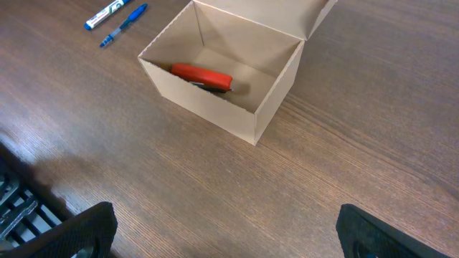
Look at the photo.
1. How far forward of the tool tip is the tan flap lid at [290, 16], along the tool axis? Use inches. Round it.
12 inches
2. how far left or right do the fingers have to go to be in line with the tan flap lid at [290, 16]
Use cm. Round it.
right 9 centimetres
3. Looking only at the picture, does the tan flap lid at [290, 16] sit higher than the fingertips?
yes
